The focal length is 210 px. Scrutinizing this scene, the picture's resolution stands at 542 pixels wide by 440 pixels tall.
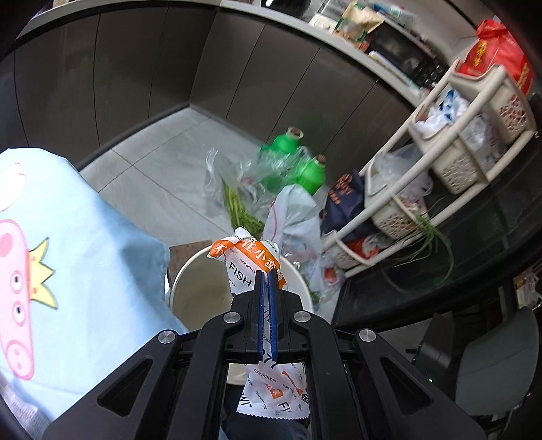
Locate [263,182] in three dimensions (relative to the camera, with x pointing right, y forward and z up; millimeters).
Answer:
(-11, 791, 171)

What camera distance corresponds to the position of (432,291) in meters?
0.430

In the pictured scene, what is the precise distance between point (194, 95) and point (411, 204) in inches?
53.34

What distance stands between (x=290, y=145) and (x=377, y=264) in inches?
24.16

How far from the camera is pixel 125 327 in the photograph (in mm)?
111

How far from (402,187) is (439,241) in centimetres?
21.8

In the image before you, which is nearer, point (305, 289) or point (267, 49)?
point (305, 289)

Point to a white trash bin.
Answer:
[200,288]

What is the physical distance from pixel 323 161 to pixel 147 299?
2.433ft

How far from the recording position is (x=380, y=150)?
2.383ft

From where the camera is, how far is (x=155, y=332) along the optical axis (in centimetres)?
12.4

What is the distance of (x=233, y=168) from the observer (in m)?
0.859

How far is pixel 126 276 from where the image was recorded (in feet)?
0.430

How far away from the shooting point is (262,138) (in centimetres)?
116.8

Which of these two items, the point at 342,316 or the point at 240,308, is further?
the point at 342,316

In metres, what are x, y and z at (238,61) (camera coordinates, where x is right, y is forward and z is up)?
(-0.145, 0.854, 0.897)

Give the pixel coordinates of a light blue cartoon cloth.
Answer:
(78,257)

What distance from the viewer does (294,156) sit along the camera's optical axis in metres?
0.744

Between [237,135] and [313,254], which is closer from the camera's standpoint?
[313,254]
